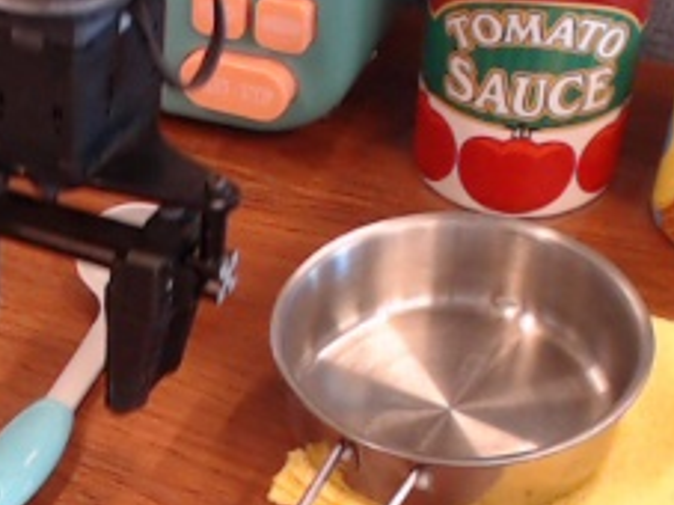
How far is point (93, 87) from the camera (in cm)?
42.8
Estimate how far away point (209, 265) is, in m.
0.44
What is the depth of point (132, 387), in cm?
46.3
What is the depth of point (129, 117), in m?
0.45
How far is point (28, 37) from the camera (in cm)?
42.0
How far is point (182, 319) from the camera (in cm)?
47.2
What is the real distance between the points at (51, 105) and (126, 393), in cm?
7.8
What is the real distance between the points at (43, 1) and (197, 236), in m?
0.07
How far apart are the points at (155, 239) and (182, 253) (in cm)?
0.8
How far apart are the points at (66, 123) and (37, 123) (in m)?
0.008
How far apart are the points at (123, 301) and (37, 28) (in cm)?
6.9
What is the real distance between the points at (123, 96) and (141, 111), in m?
0.01
